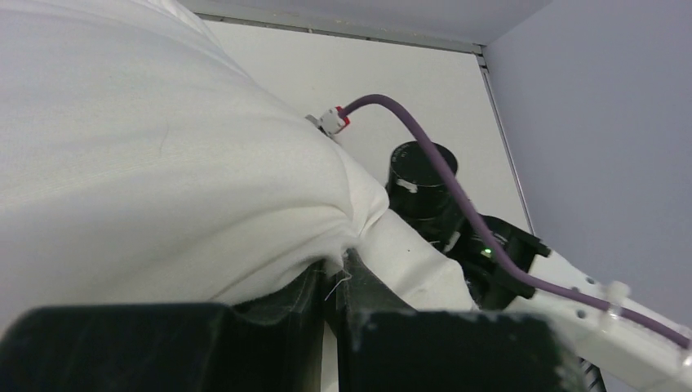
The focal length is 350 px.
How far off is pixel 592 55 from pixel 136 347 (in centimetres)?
85.4

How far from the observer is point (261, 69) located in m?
0.477

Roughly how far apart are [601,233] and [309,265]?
0.787 meters

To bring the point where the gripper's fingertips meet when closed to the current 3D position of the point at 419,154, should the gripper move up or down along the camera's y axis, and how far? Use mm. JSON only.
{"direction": "up", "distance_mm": 54}

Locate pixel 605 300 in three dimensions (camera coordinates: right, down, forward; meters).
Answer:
(0.207, 0.079, 0.276)

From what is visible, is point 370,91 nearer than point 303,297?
No

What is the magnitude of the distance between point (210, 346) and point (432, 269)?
0.130 meters

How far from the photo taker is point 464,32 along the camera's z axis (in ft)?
2.420

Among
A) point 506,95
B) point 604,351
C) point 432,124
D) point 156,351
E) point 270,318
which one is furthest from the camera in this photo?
point 506,95

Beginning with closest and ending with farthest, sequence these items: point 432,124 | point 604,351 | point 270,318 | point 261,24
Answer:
point 270,318 → point 604,351 → point 261,24 → point 432,124

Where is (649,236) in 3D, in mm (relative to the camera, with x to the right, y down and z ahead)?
(555, 65, 632)

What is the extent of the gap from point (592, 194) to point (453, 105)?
0.331m

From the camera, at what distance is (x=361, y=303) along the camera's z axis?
77 mm

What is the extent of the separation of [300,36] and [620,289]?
1.618ft

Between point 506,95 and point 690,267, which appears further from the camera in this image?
point 506,95

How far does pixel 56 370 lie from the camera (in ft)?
0.098

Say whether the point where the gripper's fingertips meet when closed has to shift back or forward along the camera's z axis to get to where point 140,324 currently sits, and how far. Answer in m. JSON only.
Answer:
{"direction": "back", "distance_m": 0.117}

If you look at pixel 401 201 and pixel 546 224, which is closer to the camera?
pixel 401 201

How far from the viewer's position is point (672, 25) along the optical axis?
1.879 feet

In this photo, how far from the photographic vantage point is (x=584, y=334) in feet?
0.895

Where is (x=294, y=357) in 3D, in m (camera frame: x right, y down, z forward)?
(-0.008, 0.027, 0.061)

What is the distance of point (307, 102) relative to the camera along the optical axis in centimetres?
50.5

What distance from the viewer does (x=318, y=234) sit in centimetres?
13.8

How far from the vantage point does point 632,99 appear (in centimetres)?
62.5

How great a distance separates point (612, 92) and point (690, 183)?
7.88 inches

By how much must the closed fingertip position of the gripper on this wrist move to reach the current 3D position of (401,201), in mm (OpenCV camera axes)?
(51, -16, 138)

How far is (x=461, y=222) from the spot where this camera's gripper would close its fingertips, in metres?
0.176
